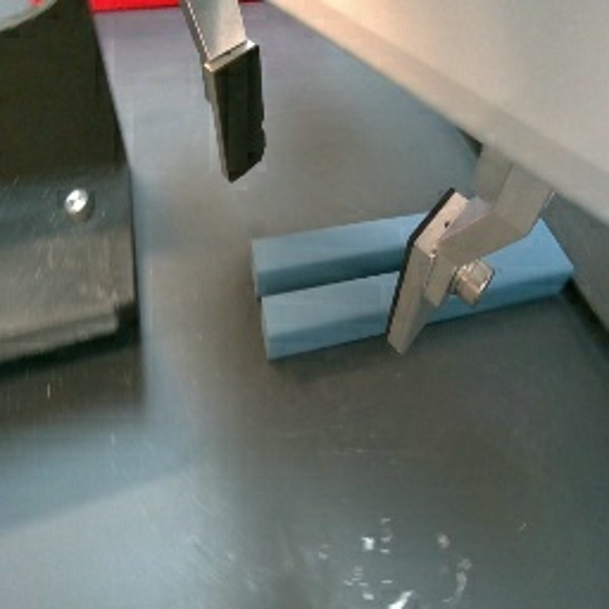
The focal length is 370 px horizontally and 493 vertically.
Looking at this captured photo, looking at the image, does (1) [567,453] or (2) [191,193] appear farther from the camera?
(2) [191,193]

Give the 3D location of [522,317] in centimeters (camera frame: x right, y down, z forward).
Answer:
(10.9, 0.5, 18.0)

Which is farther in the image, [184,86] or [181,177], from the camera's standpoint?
[184,86]

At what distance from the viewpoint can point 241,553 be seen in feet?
0.41

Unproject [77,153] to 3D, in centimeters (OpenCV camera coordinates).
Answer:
(-10.9, -5.6, 18.3)

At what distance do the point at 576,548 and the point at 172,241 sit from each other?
0.19 meters

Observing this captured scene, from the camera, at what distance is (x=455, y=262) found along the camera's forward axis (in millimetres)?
103

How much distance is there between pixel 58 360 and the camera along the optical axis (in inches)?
5.83

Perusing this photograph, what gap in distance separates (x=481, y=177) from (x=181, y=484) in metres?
0.12

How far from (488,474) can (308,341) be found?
8.0 cm

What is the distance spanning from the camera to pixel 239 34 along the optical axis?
14.5cm

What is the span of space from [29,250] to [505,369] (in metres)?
0.21

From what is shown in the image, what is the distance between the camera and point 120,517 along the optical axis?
0.409 ft

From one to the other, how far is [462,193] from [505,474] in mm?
124

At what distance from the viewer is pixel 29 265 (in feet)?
0.52

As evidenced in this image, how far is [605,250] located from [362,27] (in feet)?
0.56

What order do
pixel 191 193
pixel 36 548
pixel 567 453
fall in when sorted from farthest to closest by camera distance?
pixel 191 193
pixel 567 453
pixel 36 548

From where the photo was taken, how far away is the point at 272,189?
0.20 metres

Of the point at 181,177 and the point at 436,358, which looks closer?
the point at 436,358

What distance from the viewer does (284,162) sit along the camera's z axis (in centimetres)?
21.5

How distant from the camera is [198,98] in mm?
237

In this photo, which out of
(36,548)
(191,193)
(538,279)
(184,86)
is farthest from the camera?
(184,86)

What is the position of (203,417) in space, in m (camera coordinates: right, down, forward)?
(-0.036, 0.033, 0.143)
